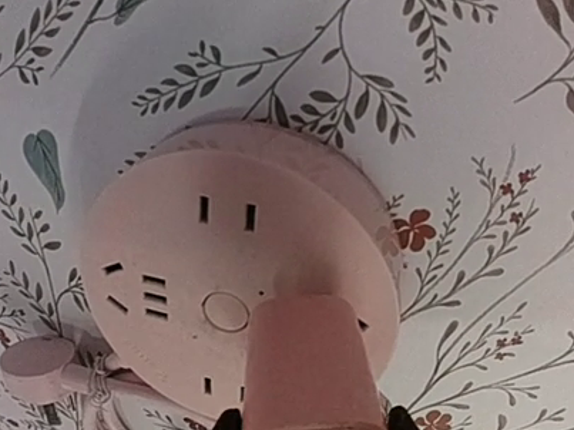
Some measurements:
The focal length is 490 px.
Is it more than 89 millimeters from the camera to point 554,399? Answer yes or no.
yes
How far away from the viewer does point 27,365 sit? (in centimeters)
approx. 18.6 centimeters
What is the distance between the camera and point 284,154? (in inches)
approx. 4.9 inches
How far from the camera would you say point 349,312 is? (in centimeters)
approx. 11.5 centimeters
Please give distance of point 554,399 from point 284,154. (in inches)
approx. 5.7 inches
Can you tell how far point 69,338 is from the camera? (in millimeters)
approx. 207 millimeters
